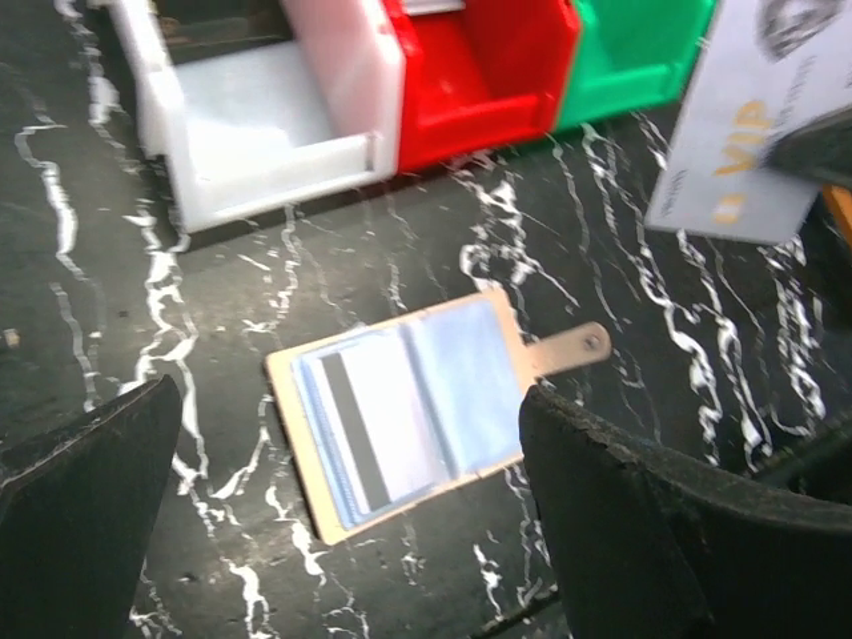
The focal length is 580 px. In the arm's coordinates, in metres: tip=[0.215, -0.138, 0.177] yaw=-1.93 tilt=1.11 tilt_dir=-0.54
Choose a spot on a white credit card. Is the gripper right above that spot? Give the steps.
White credit card: pixel (794, 56)
Spot straight below the gripper: (239, 417)
Offset right in the picture ≈ 0.145 m
Offset up in the picture ≈ 0.113 m
Picture right, in the arm's axes = (cos(yaw), sin(yaw)) = (cos(-1.93), sin(-1.93)) = (-0.352, -0.936)
Picture up, in the arm's axes = (-sin(yaw), cos(yaw)) = (0.936, -0.352)
Move = offset right × picture right + offset up × picture up = 0.145 × (-0.352, -0.936) + 0.113 × (0.936, -0.352) = (0.055, -0.175) m
New position = tip + move = (0.215, -0.138) + (0.055, -0.175) = (0.270, -0.313) m
Distance to move = √(0.055² + (-0.175)²) = 0.183 m
Lined up (within 0.02 m)? 0.183 ≥ 0.02, so no
